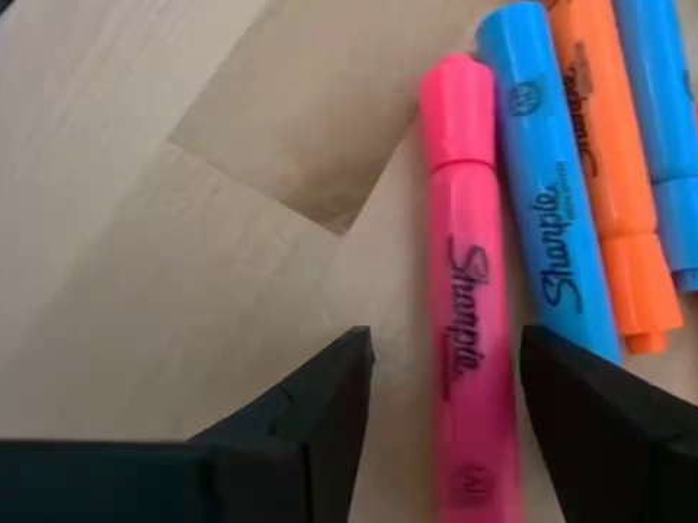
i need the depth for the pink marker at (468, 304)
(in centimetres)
Roughly 9.7 cm.

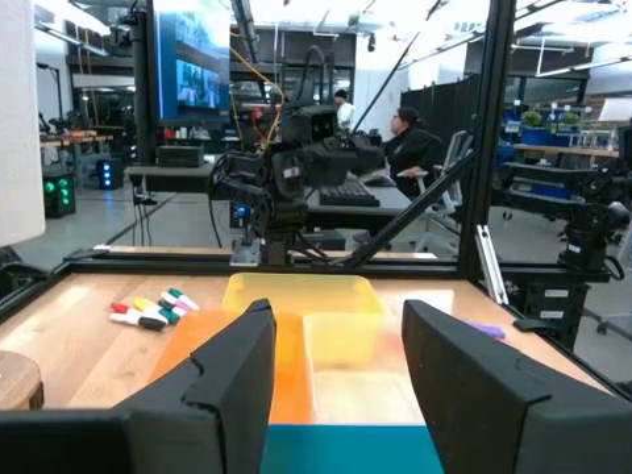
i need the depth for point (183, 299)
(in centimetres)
Roughly 63.4 cm.

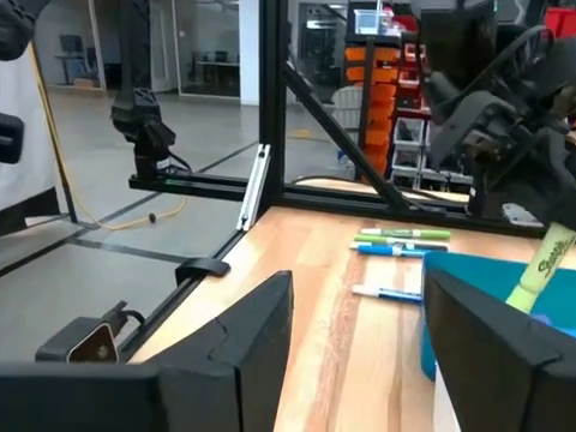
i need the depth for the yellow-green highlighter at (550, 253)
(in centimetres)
Roughly 25.6 cm.

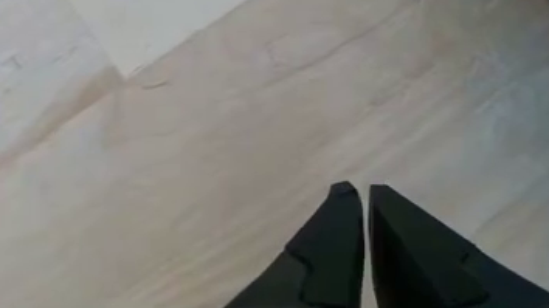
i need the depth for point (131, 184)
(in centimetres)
Roughly 14.5 cm.

